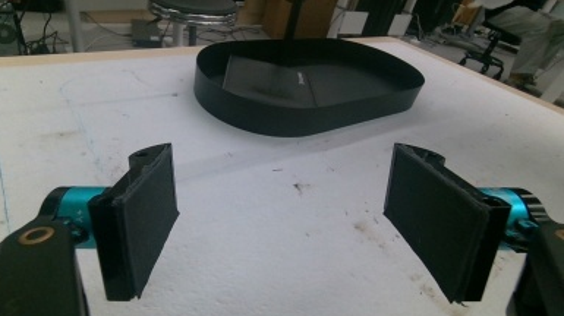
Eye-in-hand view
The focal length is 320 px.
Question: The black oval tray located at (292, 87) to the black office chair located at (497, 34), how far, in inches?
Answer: The real-world distance between the black oval tray located at (292, 87) and the black office chair located at (497, 34) is approximately 129.6 inches.

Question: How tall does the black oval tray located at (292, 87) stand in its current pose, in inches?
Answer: The black oval tray located at (292, 87) stands 1.2 inches high.

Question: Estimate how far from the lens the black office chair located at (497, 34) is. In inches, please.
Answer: From the viewpoint of this photo, the black office chair located at (497, 34) is 106.5 inches away.

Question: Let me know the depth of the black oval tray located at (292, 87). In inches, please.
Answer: The scene depth at the black oval tray located at (292, 87) is 13.2 inches.

